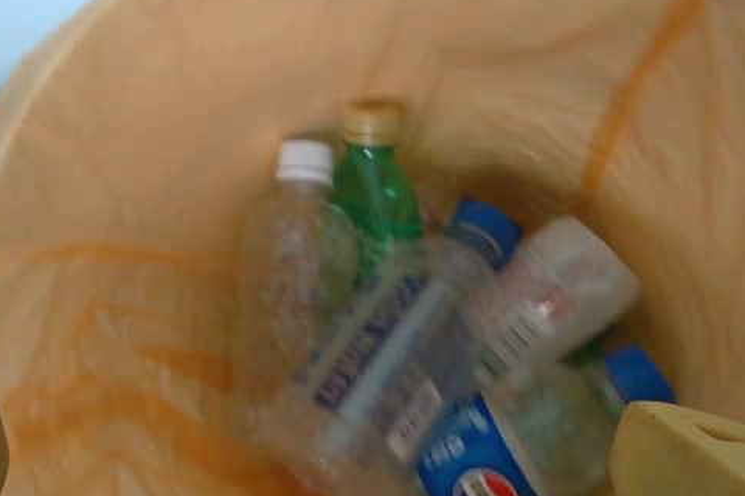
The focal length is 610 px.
To separate the blue cap at column 637, row 377 from the white cap at column 304, row 160 by inserting the gripper between them, on which side of the blue cap at column 637, row 377 does it enter in the image, left or right? Answer: left
If the white cap at column 304, row 160 were pushed directly away from the blue cap at column 637, row 377, would it move to the left or right in the image? Answer: left
If a hook dragged the bin at column 584, row 42 horizontally until it lined up with the picture's centre, would it move left or right? Answer: left
Pulling the bin at column 584, row 42 toward the side edge of the photo it's closest to: right or left? Answer: right
